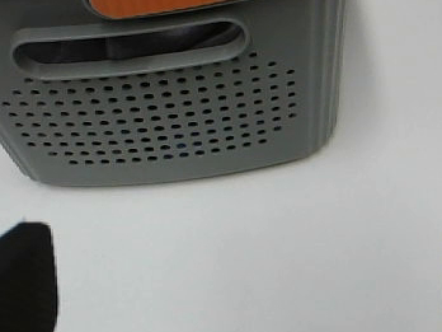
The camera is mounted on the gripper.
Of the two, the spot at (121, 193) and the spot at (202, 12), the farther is the spot at (121, 193).
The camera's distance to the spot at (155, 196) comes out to 436 millimeters.
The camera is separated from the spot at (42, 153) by 406 millimeters.
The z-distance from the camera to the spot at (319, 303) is 380 millimeters.
